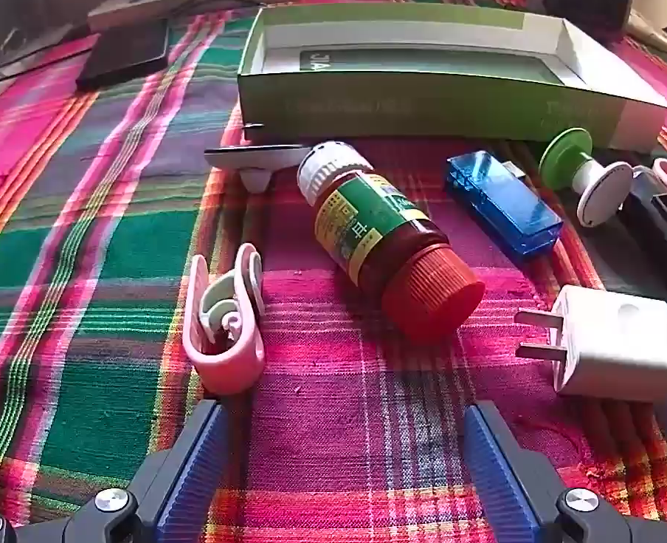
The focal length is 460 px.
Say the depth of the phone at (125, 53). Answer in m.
~0.319 meters
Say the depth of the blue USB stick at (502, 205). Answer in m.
~0.164 meters
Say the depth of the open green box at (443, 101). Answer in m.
~0.205 meters
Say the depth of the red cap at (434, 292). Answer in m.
~0.122 meters
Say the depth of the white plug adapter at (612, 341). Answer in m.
~0.115 meters
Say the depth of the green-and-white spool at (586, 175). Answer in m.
~0.168 meters
